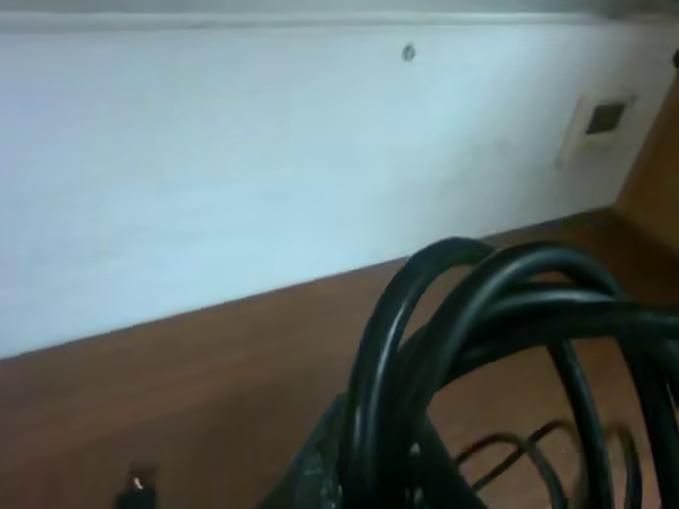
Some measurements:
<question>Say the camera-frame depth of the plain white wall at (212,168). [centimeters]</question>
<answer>54.5cm</answer>
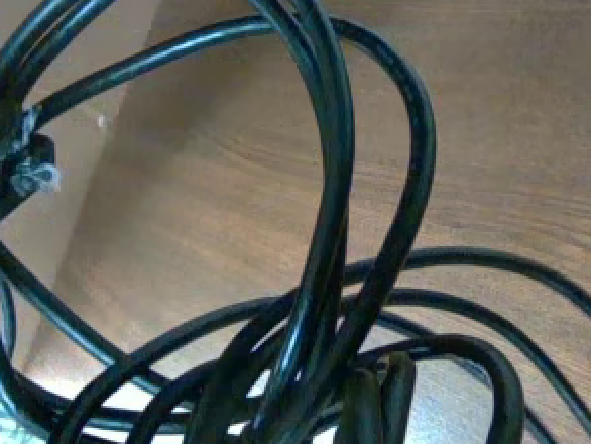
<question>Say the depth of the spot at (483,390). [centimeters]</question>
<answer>41.4cm</answer>
